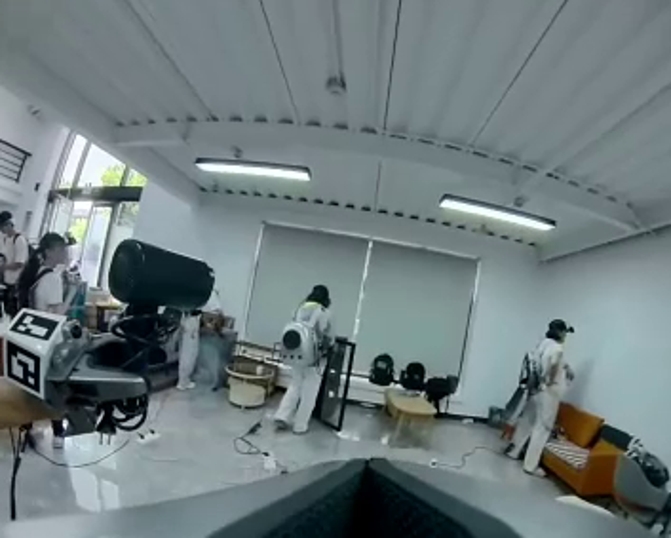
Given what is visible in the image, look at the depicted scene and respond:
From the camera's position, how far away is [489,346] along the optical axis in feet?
13.223

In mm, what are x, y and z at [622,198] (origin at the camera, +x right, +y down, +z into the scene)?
(2815, -827, 2084)

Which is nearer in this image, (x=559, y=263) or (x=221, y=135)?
(x=221, y=135)

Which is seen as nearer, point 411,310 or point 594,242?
point 594,242

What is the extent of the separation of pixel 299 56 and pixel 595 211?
9.493ft

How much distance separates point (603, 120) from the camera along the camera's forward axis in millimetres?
1411

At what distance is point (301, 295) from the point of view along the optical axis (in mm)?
4498

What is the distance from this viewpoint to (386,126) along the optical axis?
2.321 m

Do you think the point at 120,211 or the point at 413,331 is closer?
the point at 413,331

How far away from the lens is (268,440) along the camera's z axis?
99.84 inches

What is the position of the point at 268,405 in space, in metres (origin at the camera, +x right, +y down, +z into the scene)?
(-0.903, 1.762, 3.465)

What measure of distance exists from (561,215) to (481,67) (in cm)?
239.1

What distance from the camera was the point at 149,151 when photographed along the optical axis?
3.327 m

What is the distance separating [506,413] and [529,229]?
255.1 cm

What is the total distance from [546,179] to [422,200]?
160.1 centimetres

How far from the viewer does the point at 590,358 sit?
8.570 feet

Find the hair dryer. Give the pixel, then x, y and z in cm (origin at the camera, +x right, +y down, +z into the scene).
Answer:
[160,274], at (-18.4, 0.2, 28.5)

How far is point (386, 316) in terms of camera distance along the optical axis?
4.347 metres
